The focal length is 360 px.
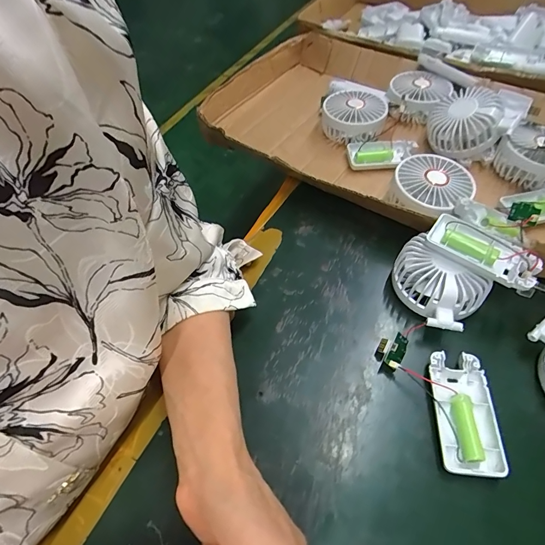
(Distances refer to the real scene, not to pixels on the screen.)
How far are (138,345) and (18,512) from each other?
0.118 meters

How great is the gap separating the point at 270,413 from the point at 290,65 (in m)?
0.597

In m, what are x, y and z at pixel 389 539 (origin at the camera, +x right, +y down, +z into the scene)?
(0.083, 0.188, 0.253)

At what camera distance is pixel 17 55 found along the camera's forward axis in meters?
0.141

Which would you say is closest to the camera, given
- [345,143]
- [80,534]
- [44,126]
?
[44,126]

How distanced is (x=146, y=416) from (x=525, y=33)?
0.783 meters

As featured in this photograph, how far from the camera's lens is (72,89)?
155mm

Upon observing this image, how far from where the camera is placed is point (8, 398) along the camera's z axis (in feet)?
0.626

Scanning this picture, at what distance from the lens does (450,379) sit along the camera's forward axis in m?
0.317

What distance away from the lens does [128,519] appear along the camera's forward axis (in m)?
0.263

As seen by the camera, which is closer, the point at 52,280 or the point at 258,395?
the point at 52,280

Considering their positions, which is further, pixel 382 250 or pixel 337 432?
pixel 382 250

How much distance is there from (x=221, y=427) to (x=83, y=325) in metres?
0.104

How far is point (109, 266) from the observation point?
206mm

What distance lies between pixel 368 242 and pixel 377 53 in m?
0.371

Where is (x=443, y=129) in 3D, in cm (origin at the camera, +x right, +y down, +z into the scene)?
(21.8, -18.1, 45.8)

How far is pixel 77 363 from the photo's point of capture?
0.214m

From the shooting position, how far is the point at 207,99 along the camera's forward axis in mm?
513

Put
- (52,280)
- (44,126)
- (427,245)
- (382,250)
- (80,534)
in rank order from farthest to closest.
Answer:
(382,250)
(427,245)
(80,534)
(52,280)
(44,126)

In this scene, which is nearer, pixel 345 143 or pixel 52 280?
pixel 52 280

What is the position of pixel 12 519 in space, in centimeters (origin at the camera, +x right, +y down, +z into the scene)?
(-15.4, 14.7, 21.4)

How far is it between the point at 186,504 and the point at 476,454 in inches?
8.32

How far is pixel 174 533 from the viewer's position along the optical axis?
10.15 inches
